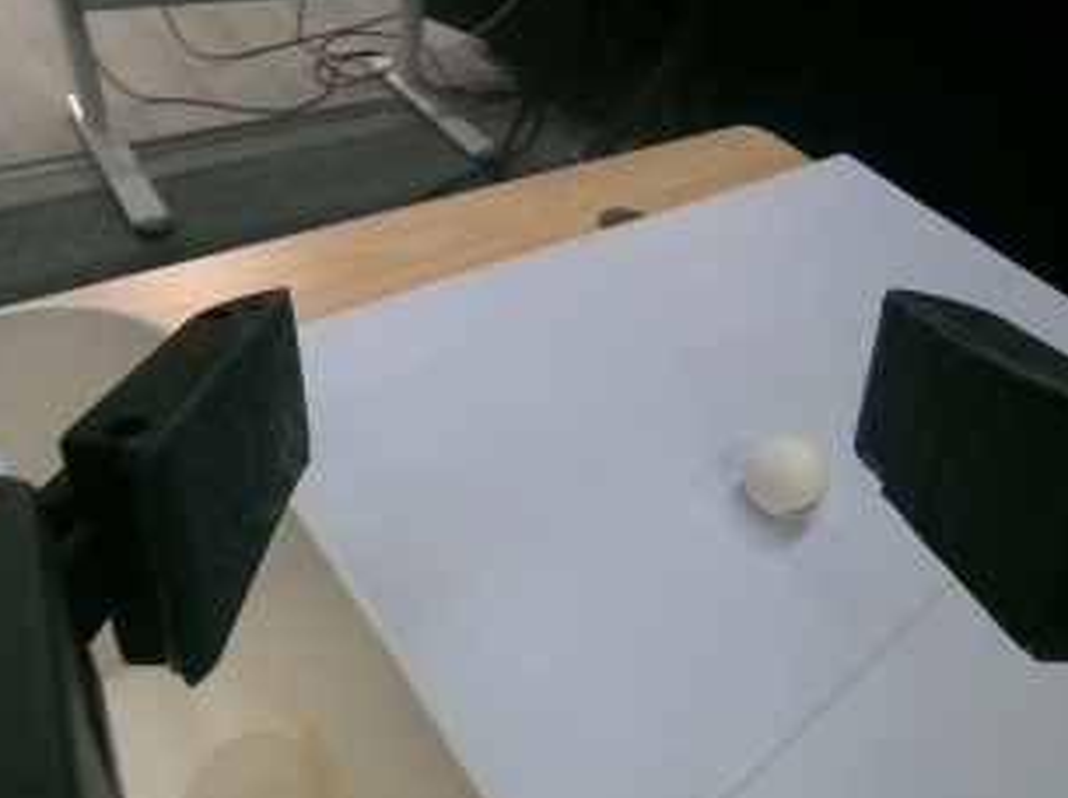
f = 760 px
Input: Before I do anything, I need to know how wide the ball at 782,474 is. Use millimeters. Leave out the unit.
Output: 41
Input: For this image, determine the depth of the ball at 782,474. Use millimeters. Leave out the unit.
Output: 353
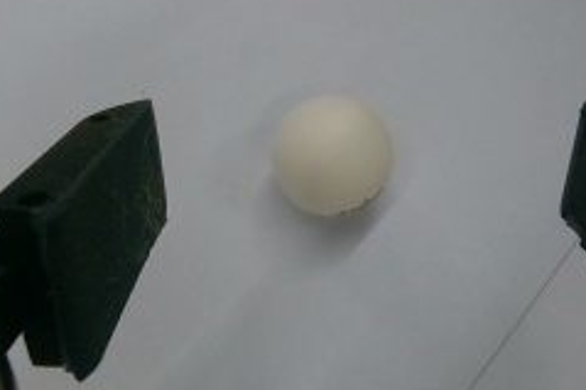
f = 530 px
Input: For this image, determine the depth of the ball at 334,155. Use millimeters. Leave out the unit.
Output: 161
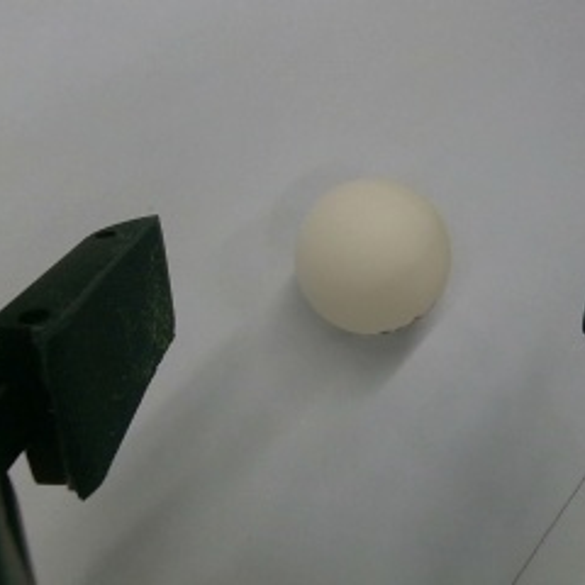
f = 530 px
Input: For this image, determine the depth of the small cream-white ball at 374,257. Use millimeters. Leave out the unit.
Output: 121
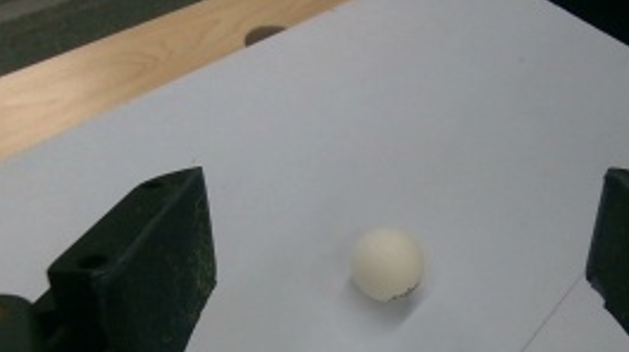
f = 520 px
Input: For this image, determine the depth of the ball at 389,265. Use millimeters. Leave out the unit.
Output: 267
